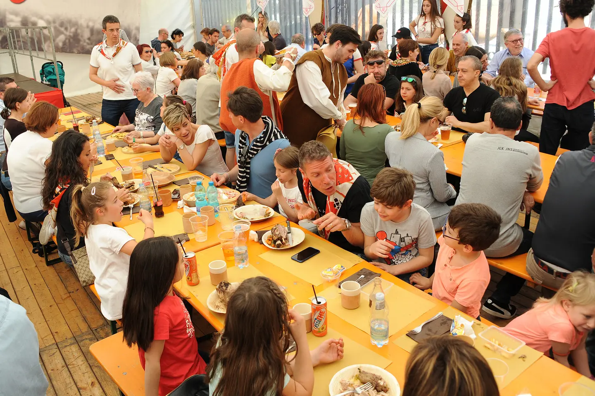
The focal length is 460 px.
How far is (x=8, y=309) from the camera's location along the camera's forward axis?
1.30 metres

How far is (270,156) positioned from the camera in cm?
391

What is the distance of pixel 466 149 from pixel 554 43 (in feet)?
8.10

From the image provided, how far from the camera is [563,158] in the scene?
286 cm

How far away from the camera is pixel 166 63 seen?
274 inches

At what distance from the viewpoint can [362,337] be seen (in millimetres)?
2059

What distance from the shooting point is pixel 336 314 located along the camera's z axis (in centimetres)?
223

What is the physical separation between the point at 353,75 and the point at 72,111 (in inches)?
188

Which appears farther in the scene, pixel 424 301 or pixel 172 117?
pixel 172 117

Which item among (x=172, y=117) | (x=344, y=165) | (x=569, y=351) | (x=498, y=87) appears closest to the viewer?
(x=569, y=351)

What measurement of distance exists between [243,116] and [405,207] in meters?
1.74

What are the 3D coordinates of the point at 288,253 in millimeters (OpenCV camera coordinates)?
(-54, 343, 2820)

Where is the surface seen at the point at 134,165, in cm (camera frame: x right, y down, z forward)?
(-156, -31, 440)

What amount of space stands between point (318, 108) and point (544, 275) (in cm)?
266

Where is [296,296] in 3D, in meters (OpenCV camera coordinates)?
(0.00, 0.50, 2.36)

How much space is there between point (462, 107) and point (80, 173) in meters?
3.83

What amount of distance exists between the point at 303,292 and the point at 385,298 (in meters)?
0.42

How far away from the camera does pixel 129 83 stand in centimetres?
659

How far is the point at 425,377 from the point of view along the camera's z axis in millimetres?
1233

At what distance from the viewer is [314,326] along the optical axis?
82.0 inches

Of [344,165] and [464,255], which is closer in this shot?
[464,255]

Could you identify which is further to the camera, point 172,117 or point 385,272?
point 172,117

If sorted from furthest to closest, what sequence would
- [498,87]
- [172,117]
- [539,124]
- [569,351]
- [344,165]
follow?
[539,124] > [498,87] > [172,117] > [344,165] > [569,351]
